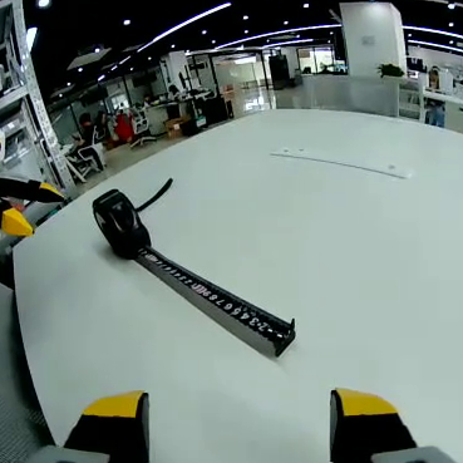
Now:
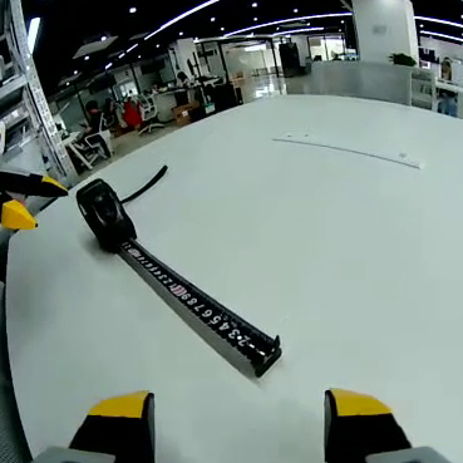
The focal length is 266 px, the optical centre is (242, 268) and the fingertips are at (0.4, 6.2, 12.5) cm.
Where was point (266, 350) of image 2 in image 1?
[285, 335]
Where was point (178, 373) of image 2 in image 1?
[196, 371]
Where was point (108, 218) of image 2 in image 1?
[126, 226]
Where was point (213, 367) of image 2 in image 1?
[233, 362]
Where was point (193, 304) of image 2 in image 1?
[221, 303]
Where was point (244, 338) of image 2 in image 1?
[266, 327]
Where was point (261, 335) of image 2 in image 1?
[278, 321]
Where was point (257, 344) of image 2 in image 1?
[276, 329]
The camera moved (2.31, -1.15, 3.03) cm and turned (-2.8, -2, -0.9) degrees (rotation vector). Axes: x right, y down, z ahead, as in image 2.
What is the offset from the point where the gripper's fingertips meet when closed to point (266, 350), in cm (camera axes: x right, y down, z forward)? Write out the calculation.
In image 1: (285, 335)
Lens distortion: small
Without the rotation = (285, 335) rotated by (2.8, 2, 0.9) degrees = (293, 322)
Parallax in y = 322 - 350 = -28 px
Pixels from centre = 322 - 268 = 54 px
Depth = (focal length × move down - pixels from centre × move ahead) / parallax = (266 × (-1.15) - 54 × 3.03) / (-28) = (-305.9 - 163.62) / (-28) = -469.52 / (-28) = 16.8 cm
Right of the camera ≈ 1.6 cm
Down from the camera ≈ 5.4 cm
From the fingertips = (right, down, depth) - fingertips = (1.6, 5.4, 16.8) - (0.4, 6.2, 12.5) = (1.2, -0.8, 4.3) cm
Between the fingers? no
